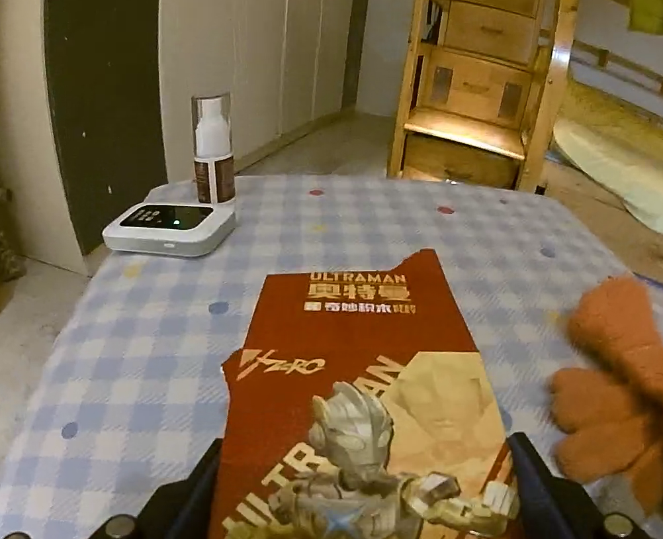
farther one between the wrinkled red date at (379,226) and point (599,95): not visible
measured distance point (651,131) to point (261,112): 203 centimeters
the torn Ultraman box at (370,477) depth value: 9 centimeters
